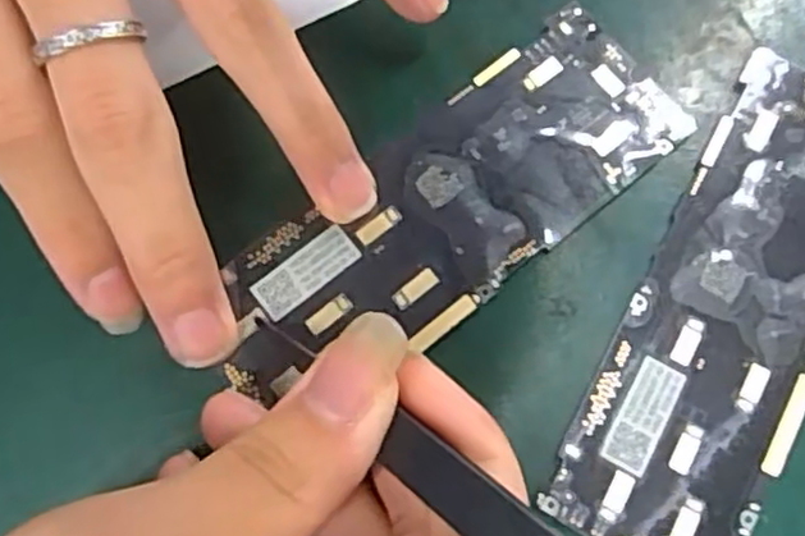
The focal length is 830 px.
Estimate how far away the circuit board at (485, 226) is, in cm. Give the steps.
Edge pixels: (230, 386), (643, 71)
True size ~ 12.5 cm
Size in pixels = sqrt((643 - 230)**2 + (386 - 71)**2) = 519 px
Distance from the camera = focal length * true size / size in pixels = 830 * 12.5 / 519 = 20.0 cm
